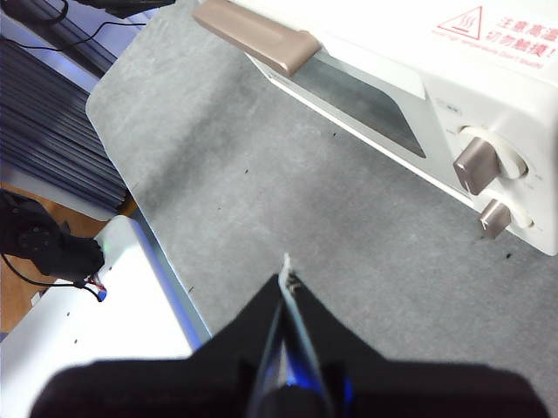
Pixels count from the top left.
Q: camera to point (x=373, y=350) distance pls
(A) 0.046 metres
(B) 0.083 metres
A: B
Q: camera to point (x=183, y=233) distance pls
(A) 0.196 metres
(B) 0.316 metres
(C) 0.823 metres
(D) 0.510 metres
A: D
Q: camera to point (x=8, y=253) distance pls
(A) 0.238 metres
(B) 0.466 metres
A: B
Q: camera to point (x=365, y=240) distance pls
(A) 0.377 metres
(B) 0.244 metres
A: A
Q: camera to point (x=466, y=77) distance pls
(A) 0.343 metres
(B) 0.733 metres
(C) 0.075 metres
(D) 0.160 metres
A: D
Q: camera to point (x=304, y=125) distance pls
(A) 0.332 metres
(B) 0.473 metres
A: B
